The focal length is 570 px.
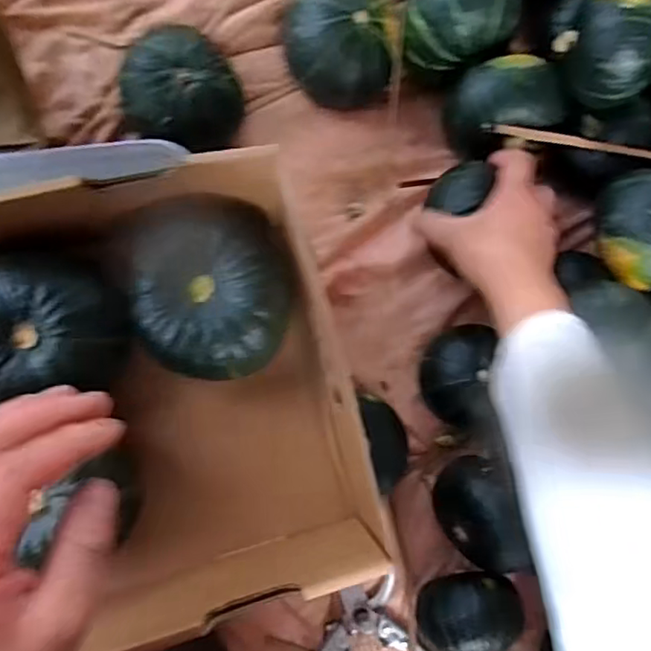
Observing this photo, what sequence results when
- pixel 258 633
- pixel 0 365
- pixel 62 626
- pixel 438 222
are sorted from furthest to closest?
1. pixel 258 633
2. pixel 438 222
3. pixel 0 365
4. pixel 62 626

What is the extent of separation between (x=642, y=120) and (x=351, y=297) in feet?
0.918

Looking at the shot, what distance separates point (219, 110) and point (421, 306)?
0.778ft

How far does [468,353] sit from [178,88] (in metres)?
0.301

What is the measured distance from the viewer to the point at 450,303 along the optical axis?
1.728 ft

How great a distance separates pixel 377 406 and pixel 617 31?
32.5cm

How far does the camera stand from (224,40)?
0.496 meters

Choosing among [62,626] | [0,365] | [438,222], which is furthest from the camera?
[438,222]

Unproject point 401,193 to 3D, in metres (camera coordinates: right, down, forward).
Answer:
(0.066, -0.112, 0.513)

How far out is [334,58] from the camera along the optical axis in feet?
1.529

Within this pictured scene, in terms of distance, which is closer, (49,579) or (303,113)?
(49,579)

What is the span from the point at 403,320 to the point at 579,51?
24.4 cm

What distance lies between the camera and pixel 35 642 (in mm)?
197

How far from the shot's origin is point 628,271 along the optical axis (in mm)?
455

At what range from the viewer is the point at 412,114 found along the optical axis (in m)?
0.547

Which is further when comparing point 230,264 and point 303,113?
point 303,113

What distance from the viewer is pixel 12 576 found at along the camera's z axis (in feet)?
0.657

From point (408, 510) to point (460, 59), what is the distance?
0.383 m

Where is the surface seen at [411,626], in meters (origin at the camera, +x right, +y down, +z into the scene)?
(0.077, 0.272, 0.490)

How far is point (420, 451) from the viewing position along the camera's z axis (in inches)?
20.16

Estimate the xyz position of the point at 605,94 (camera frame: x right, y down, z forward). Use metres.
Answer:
(0.212, -0.172, 0.454)

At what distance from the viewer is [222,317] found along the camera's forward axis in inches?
13.12

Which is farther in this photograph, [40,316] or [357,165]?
[357,165]
